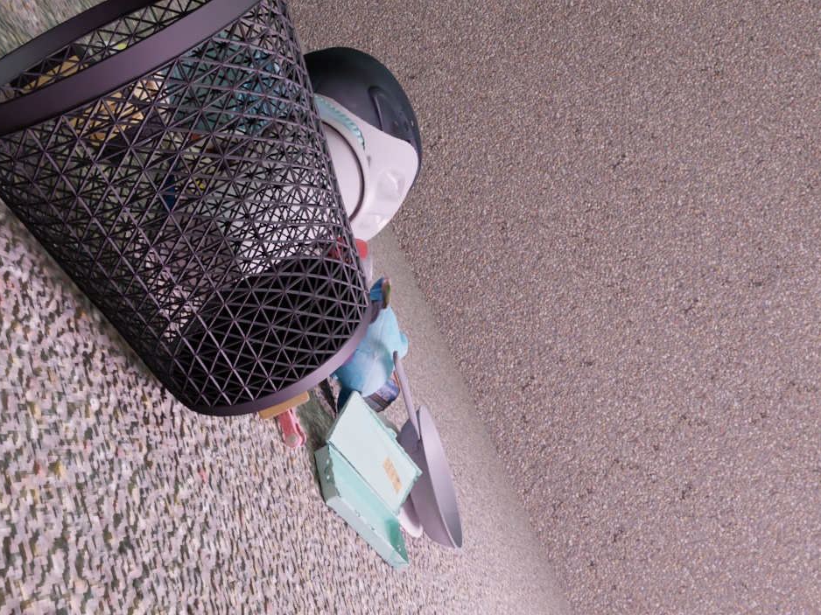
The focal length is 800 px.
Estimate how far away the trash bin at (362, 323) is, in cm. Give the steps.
Edge pixels: (373, 256), (324, 375)
Real size across the view ≈ 14.2 cm
Apparent size = √((373 − 324)² + (375 − 256)²) = 129 px
Distance from the camera = focal length × real size / apparent size = 800 × 14.2 / 129 = 88.1 cm
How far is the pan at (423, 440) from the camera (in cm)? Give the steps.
Edge pixels: (399, 355), (407, 531)
Real size across the view ≈ 23.0 cm
Apparent size = √((407 − 399)² + (531 − 355)²) = 176 px
Distance from the camera = focal length × real size / apparent size = 800 × 23.0 / 176 = 104.5 cm
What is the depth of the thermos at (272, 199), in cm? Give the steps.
Edge pixels: (166, 204), (343, 204)
Real size across the view ≈ 16.6 cm
Apparent size = 343 − 166 = 177 px
Distance from the camera = focal length × real size / apparent size = 800 × 16.6 / 177 = 75.0 cm
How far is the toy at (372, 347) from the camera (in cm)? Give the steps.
Edge pixels: (391, 289), (337, 410)
Real size across the view ≈ 17.0 cm
Apparent size = √((391 − 337)² + (410 − 289)²) = 133 px
Distance from the camera = focal length × real size / apparent size = 800 × 17.0 / 133 = 102.3 cm
